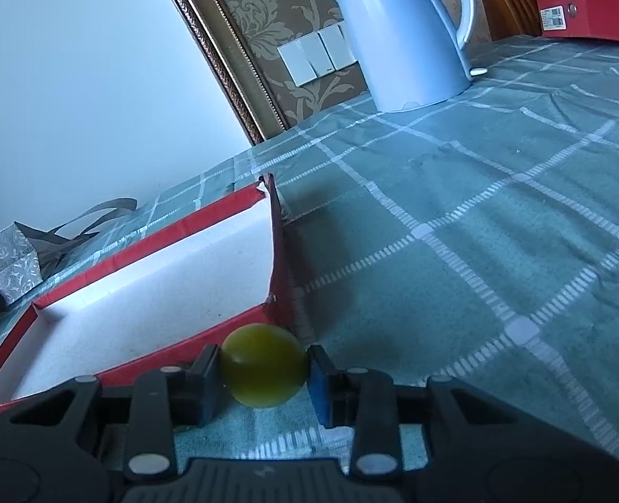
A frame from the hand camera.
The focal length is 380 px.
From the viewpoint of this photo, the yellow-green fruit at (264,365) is 12.3 cm away.
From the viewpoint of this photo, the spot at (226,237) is 35.0 cm away.
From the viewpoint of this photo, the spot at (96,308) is 34.8 cm away.
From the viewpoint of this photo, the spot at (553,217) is 19.6 cm away.
